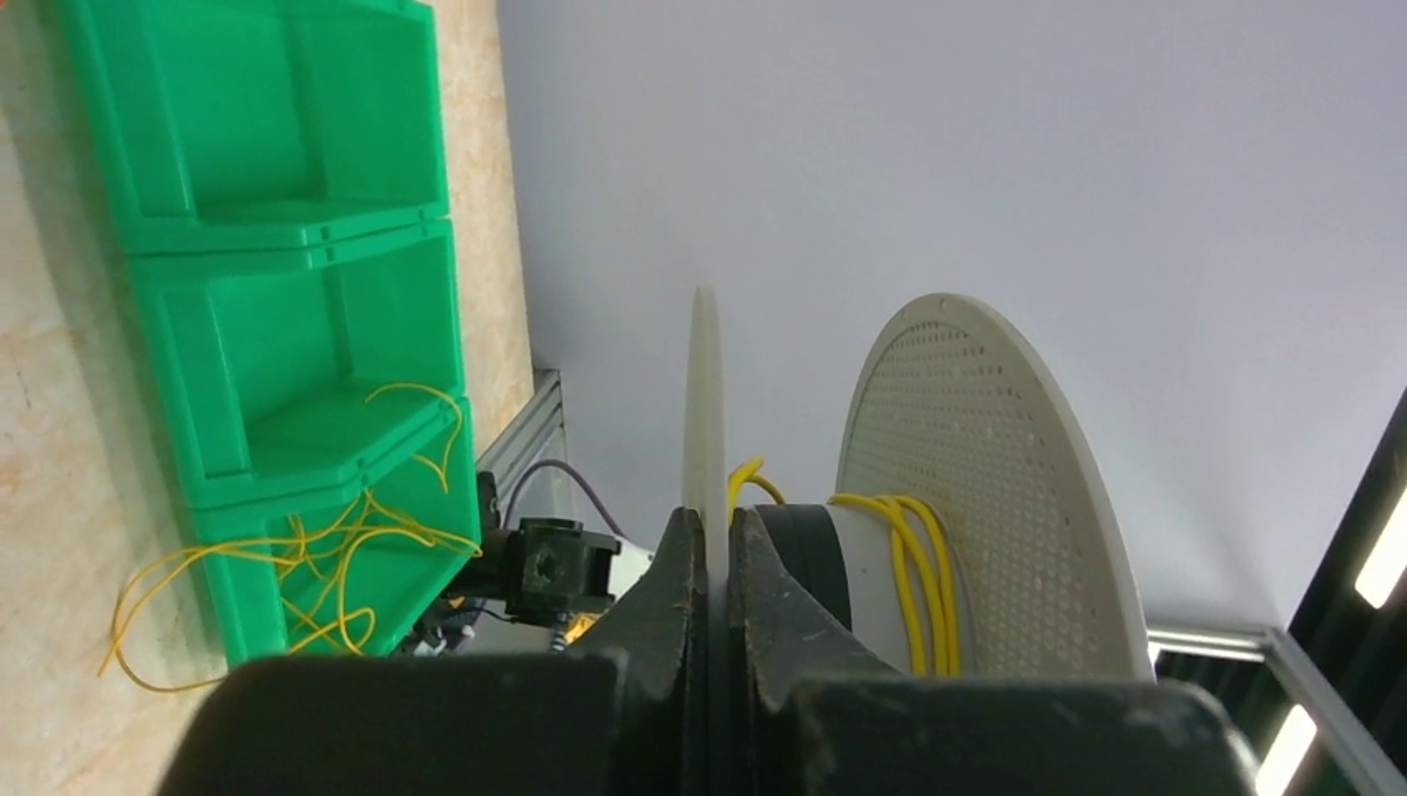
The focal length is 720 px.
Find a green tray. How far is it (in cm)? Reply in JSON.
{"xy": [251, 168], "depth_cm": 39.1}
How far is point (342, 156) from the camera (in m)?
0.431
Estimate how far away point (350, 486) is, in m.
0.376
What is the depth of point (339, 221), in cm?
34.9
